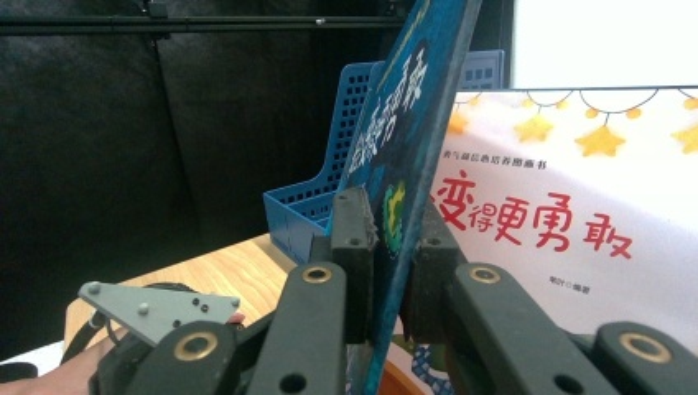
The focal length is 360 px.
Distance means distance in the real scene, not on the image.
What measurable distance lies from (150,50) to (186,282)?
2.898 feet

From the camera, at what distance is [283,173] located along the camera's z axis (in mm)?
1397

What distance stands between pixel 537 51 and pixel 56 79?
163.8 cm

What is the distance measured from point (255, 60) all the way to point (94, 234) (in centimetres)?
76.1

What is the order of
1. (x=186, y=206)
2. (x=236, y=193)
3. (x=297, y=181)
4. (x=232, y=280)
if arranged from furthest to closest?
(x=297, y=181), (x=236, y=193), (x=186, y=206), (x=232, y=280)

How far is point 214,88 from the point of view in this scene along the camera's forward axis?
120.0 cm

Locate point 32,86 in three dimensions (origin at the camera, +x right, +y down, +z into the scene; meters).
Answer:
(-0.838, -0.293, 0.942)

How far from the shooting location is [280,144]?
1.359m

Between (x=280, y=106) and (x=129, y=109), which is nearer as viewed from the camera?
(x=129, y=109)

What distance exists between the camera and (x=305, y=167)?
1439 mm

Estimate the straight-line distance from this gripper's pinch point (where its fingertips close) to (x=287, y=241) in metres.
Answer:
0.444

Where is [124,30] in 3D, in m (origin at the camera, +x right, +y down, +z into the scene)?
(-0.632, -0.471, 1.002)

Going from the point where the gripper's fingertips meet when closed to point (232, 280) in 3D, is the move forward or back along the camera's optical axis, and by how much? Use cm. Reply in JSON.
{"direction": "forward", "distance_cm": 39.6}

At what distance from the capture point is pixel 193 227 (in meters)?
1.259

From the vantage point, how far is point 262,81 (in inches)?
49.96

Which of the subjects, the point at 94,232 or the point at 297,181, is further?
the point at 297,181

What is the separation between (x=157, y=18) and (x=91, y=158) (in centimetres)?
45.4

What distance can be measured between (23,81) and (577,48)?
5.832ft

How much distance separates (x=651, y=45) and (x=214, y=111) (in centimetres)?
150.6

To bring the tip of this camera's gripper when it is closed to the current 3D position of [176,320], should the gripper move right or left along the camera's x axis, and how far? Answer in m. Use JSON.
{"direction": "left", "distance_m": 0.110}

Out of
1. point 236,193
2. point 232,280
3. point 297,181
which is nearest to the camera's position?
point 232,280

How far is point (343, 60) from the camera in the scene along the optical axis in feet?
4.614

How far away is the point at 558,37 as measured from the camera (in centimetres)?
136.4

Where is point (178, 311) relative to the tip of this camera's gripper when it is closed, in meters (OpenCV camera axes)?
(-0.110, 0.062, 0.101)

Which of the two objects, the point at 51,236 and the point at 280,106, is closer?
the point at 51,236

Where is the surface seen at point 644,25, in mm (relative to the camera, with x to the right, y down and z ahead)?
(1008, -584, 1210)

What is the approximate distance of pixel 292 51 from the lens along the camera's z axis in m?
1.299
